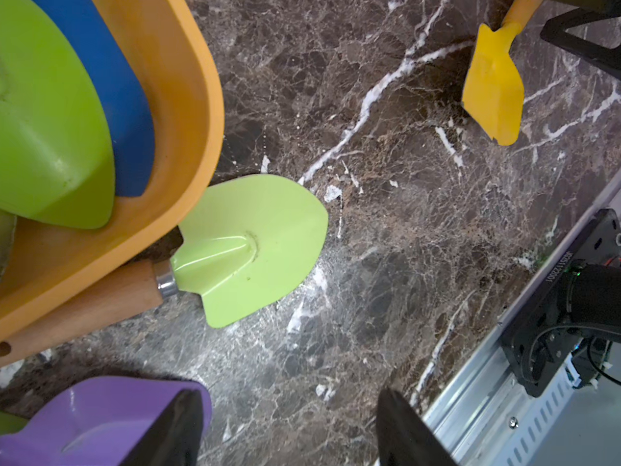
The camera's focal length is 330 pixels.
How far away from the fingertips is the purple shovel at (73, 436)?

11.4cm

From the fingertips, how far forward (along the gripper axis) is the yellow shovel at (493, 85)?

21.6cm

Checking alignment with the light green shovel at (252, 248): does the arm go left or right?

left

The yellow shovel at (493, 85): how far above or below the gripper axis, as the wrist camera sees it?

6.0cm up

